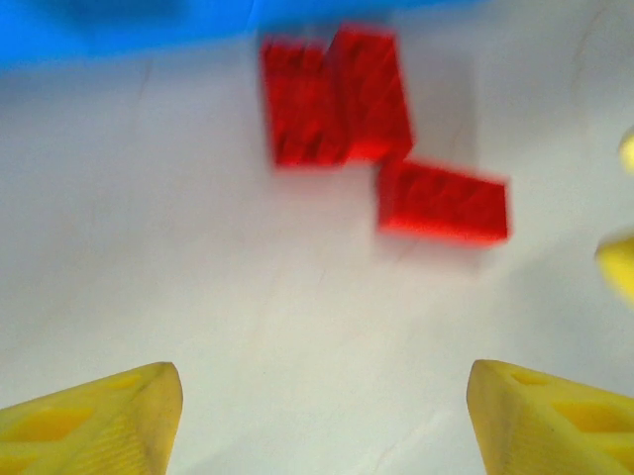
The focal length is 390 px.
Q1. To reach the red lego at (307,133), which way would the red studded plastic brick at (426,200) need to slide across the image, right or left?
(1) right
(2) left
A1. 2

Q2. Would the fingertips move past the red studded plastic brick at (426,200) with the gripper advancing 0.21 m?
(1) Yes
(2) No
A2. 1

